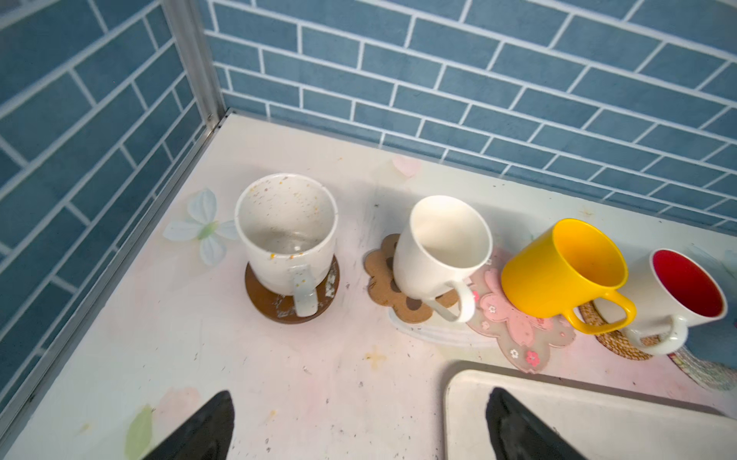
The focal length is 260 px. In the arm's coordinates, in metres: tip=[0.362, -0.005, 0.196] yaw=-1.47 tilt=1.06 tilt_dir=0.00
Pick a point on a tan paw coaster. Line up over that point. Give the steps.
Tan paw coaster: at (413, 312)
Where the gripper would land: (325, 411)
Error right in the image: about 0.097 m
Error up in the image: about 0.095 m
Image right, in the arm's axes = (cos(yaw), sin(yaw)) = (cos(-1.47), sin(-1.47)) = (0.101, -0.995)
Image up, in the arm's axes = (-sin(yaw), cos(yaw)) = (0.995, 0.101)
Move = error right * image right + error up * image up = 0.097 * (0.101, -0.995) + 0.095 * (0.995, 0.101) = (0.104, -0.087) m
New position = tip + move = (0.362, -0.005) + (0.104, -0.087) = (0.466, -0.092) m
Length of the move = sqrt(0.104^2 + (-0.087)^2) = 0.136 m
Lined up to begin with (within 0.02 m)? 0.136 >= 0.02, so no
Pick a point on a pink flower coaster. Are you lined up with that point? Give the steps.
Pink flower coaster: at (526, 334)
Where the gripper would land: (325, 411)
Error right in the image: about 0.245 m
Error up in the image: about 0.078 m
Image right, in the arm's axes = (cos(yaw), sin(yaw)) = (cos(-1.47), sin(-1.47)) = (0.101, -0.995)
Image up, in the arm's axes = (-sin(yaw), cos(yaw)) = (0.995, 0.101)
Move = error right * image right + error up * image up = 0.245 * (0.101, -0.995) + 0.078 * (0.995, 0.101) = (0.102, -0.236) m
New position = tip + move = (0.362, -0.005) + (0.102, -0.236) = (0.464, -0.241) m
Length of the move = sqrt(0.102^2 + (-0.236)^2) = 0.257 m
Lined up (within 0.02 m)? 0.257 >= 0.02, so no
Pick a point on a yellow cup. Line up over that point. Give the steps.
Yellow cup: at (569, 269)
Where the gripper would land: (325, 411)
Error right in the image: about 0.229 m
Error up in the image: about 0.111 m
Image right, in the arm's axes = (cos(yaw), sin(yaw)) = (cos(-1.47), sin(-1.47)) = (0.101, -0.995)
Image up, in the arm's axes = (-sin(yaw), cos(yaw)) = (0.995, 0.101)
Move = error right * image right + error up * image up = 0.229 * (0.101, -0.995) + 0.111 * (0.995, 0.101) = (0.134, -0.217) m
New position = tip + move = (0.362, -0.005) + (0.134, -0.217) = (0.496, -0.222) m
Length of the move = sqrt(0.134^2 + (-0.217)^2) = 0.255 m
Lined up to begin with (within 0.02 m)? 0.255 >= 0.02, so no
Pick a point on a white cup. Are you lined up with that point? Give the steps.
White cup: at (443, 245)
Where the gripper would land: (325, 411)
Error right in the image: about 0.123 m
Error up in the image: about 0.154 m
Image right, in the arm's axes = (cos(yaw), sin(yaw)) = (cos(-1.47), sin(-1.47)) = (0.101, -0.995)
Image up, in the arm's axes = (-sin(yaw), cos(yaw)) = (0.995, 0.101)
Move = error right * image right + error up * image up = 0.123 * (0.101, -0.995) + 0.154 * (0.995, 0.101) = (0.166, -0.107) m
New position = tip + move = (0.362, -0.005) + (0.166, -0.107) = (0.528, -0.112) m
Length of the move = sqrt(0.166^2 + (-0.107)^2) = 0.197 m
Lined up (within 0.02 m)? 0.197 >= 0.02, so no
